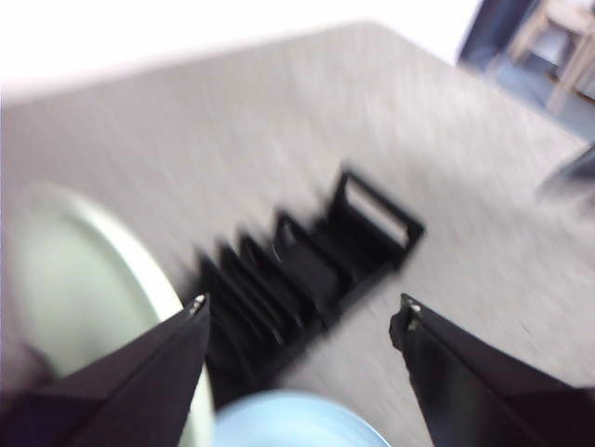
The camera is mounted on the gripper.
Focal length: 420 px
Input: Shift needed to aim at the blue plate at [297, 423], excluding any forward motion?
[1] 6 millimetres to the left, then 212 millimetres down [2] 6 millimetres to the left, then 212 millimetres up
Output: [1] 6 millimetres to the left, then 212 millimetres down
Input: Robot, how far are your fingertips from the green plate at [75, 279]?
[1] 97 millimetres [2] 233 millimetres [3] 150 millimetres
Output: [2] 233 millimetres
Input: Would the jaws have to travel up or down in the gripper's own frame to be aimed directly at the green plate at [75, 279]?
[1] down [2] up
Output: [1] down
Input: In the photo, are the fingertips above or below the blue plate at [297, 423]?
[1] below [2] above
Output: [2] above
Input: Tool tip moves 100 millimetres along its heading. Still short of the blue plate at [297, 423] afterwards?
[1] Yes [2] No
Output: [1] Yes
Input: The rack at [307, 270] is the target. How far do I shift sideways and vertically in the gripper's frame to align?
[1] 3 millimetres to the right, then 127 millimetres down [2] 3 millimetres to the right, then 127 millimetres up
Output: [1] 3 millimetres to the right, then 127 millimetres down
